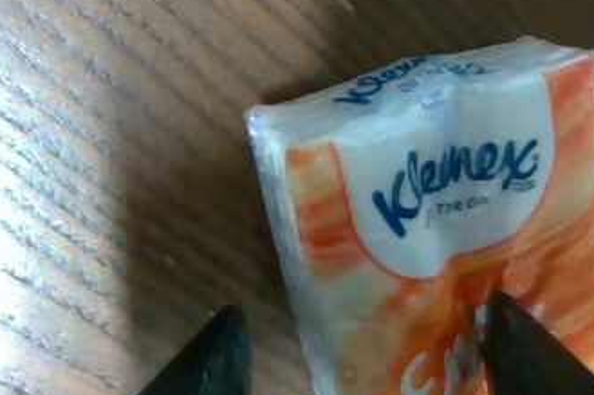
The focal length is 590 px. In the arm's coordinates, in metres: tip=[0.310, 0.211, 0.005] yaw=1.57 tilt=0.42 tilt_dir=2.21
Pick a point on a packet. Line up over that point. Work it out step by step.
Packet: pixel (432, 168)
Spot straight below the gripper: (350, 351)
Error right in the picture ≈ 0.008 m
Error up in the picture ≈ 0.033 m
Picture right, in the arm's axes = (cos(yaw), sin(yaw)) = (cos(1.57), sin(1.57)) = (0.001, 1.000)
Picture up, in the arm's axes = (-sin(yaw), cos(yaw)) = (-1.000, 0.001)
Move = error right × picture right + error up × picture up = 0.008 × (0.001, 1.000) + 0.033 × (-1.000, 0.001) = (-0.033, 0.008) m
Target = tip + move = (0.310, 0.211) + (-0.033, 0.008) = (0.277, 0.219) m
Length of the move = √((-0.033)² + 0.008²) = 0.034 m
Already lined up (within 0.02 m)? 0.034 ≥ 0.02, so no
